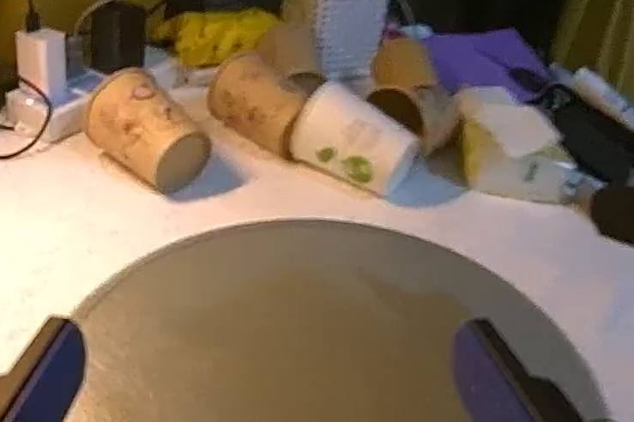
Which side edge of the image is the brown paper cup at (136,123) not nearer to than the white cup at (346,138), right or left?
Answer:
right
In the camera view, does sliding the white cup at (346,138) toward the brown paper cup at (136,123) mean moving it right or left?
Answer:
left
